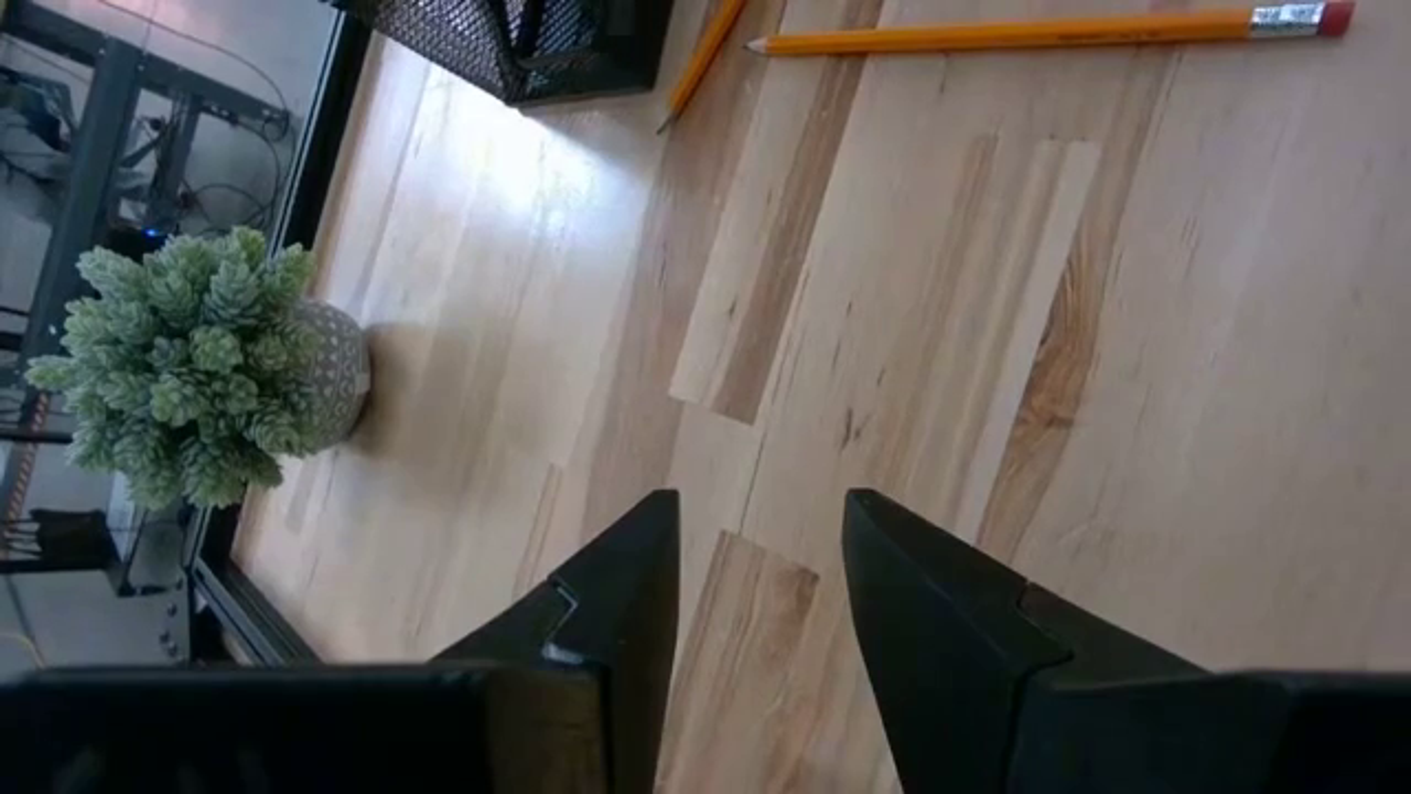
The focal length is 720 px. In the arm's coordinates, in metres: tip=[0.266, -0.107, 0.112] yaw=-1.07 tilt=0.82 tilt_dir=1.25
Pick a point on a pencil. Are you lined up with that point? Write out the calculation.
Pencil: at (898, 43)
Going straight down, the gripper lands at: (997, 541)
Offset right in the image ≈ -0.016 m
Offset up in the image ≈ 0.168 m
Image right, in the arm's axes = (cos(yaw), sin(yaw)) = (cos(-1.07), sin(-1.07)) = (0.480, -0.877)
Image up, in the arm's axes = (-sin(yaw), cos(yaw)) = (0.877, 0.480)
Move = offset right × image right + offset up × image up = -0.016 × (0.480, -0.877) + 0.168 × (0.877, 0.480) = (0.140, 0.095) m
New position = tip + move = (0.266, -0.107) + (0.140, 0.095) = (0.406, -0.012) m
Distance to move = √(0.140² + 0.095²) = 0.169 m
Lined up (within 0.02 m)? 0.169 ≥ 0.02, so no
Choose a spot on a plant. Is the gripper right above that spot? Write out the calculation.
Plant: at (188, 345)
Going straight down, the gripper lands at: (997, 541)
Offset right in the image ≈ -0.337 m
Offset up in the image ≈ 0.095 m
Image right, in the arm's axes = (cos(yaw), sin(yaw)) = (cos(-1.07), sin(-1.07)) = (0.480, -0.877)
Image up, in the arm's axes = (-sin(yaw), cos(yaw)) = (0.877, 0.480)
Move = offset right × image right + offset up × image up = -0.337 × (0.480, -0.877) + 0.095 × (0.877, 0.480) = (-0.078, 0.341) m
New position = tip + move = (0.266, -0.107) + (-0.078, 0.341) = (0.188, 0.234) m
Distance to move = √((-0.078)² + 0.341²) = 0.350 m
Lined up (within 0.02 m)? 0.350 ≥ 0.02, so no
